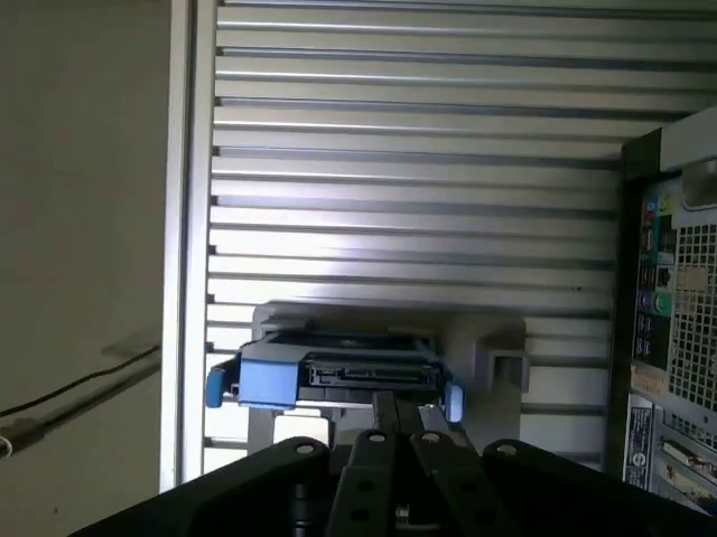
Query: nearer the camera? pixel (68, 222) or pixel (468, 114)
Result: Pixel (468, 114)
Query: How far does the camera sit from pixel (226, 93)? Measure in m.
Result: 0.360 m
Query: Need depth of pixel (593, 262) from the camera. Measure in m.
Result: 0.356 m
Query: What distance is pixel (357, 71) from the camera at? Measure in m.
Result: 0.355 m
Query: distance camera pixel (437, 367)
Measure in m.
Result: 0.215 m
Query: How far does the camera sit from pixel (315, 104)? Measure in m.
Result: 0.359 m
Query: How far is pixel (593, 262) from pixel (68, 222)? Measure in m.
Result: 1.260 m
